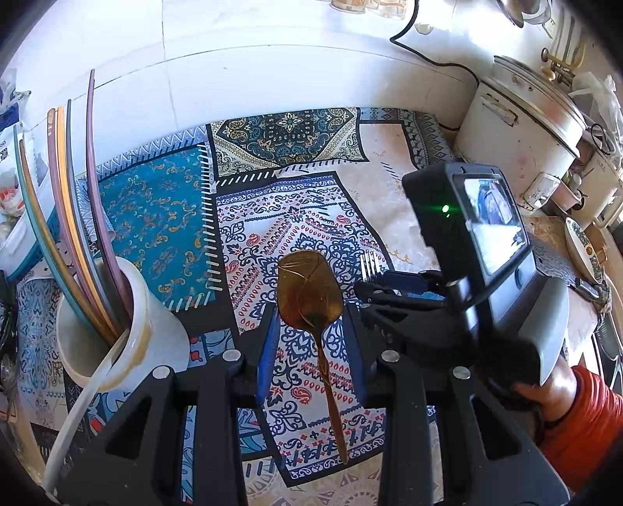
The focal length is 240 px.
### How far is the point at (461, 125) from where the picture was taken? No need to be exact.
Depth: 38 centimeters.

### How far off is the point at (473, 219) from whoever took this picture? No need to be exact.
8 centimeters, roughly.

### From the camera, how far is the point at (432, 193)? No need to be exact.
10 centimeters from the camera.

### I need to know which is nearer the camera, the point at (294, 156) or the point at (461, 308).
The point at (461, 308) is closer to the camera.

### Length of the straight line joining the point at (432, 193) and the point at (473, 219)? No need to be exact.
My estimate is 2 centimeters.

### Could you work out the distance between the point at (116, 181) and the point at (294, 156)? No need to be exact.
I'd say 29 centimeters.

